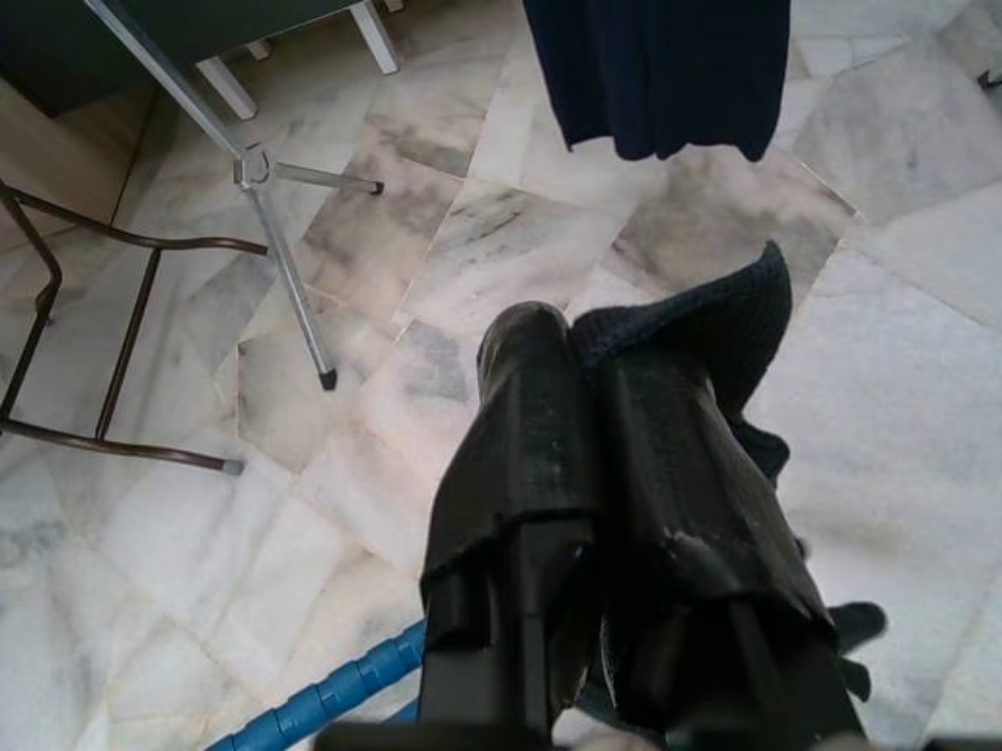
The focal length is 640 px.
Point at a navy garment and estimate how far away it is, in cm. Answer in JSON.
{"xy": [659, 77], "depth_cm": 71.8}
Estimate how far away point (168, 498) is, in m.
1.078
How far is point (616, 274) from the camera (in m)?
1.001
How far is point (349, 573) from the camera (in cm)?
91.6
